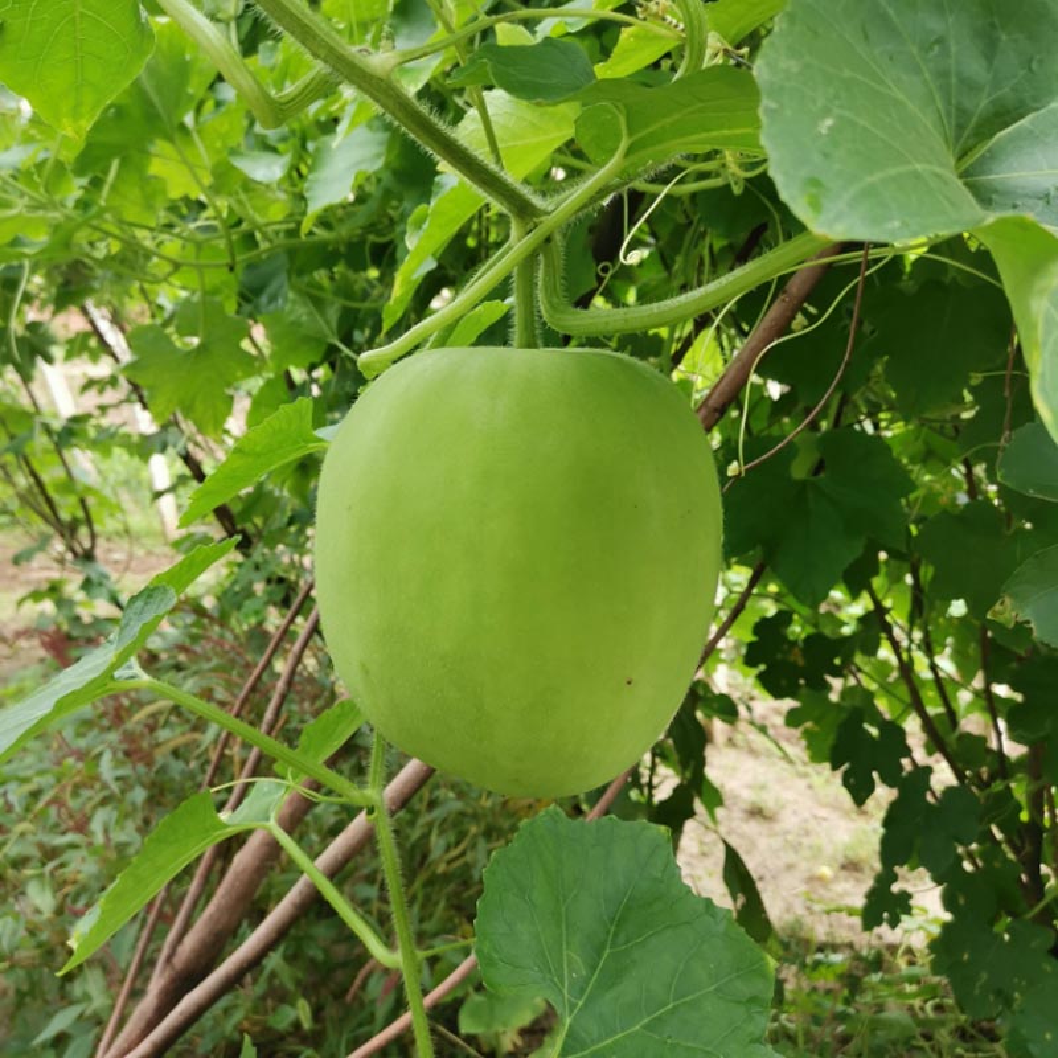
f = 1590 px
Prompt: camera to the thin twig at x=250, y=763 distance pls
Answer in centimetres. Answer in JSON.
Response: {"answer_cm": 116.6}

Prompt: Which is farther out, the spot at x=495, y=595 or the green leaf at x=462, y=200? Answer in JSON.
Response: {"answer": "green leaf at x=462, y=200"}

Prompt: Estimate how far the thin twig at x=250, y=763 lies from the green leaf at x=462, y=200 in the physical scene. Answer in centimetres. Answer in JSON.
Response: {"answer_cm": 53.1}

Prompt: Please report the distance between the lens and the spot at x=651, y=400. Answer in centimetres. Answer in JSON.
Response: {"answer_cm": 64.5}

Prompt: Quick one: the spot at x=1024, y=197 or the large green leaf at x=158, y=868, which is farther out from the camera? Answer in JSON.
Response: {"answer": "large green leaf at x=158, y=868"}

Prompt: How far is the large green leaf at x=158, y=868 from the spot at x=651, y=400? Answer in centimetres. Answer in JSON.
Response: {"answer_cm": 37.7}

